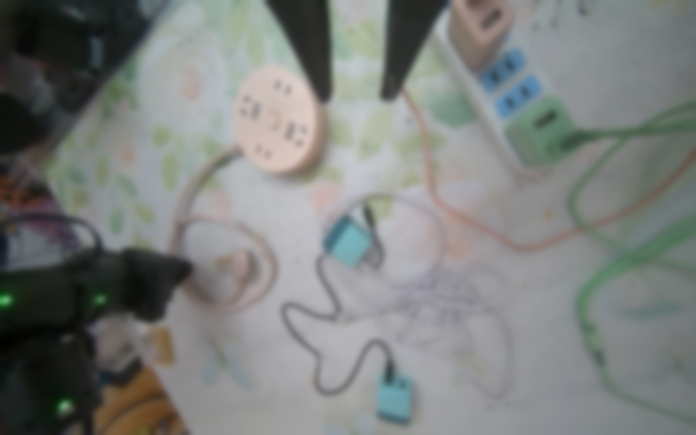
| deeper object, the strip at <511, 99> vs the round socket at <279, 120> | round socket |
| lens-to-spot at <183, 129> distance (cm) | 32.8 |
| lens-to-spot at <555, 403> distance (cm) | 27.6 |
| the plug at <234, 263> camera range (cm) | 33.4 |
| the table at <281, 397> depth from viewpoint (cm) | 38.2 |
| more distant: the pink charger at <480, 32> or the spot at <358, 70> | spot at <358, 70> |
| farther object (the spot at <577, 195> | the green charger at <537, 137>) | spot at <577, 195> |
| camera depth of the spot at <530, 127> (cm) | 16.8 |
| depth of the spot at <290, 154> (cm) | 26.6 |
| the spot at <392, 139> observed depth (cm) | 26.3 |
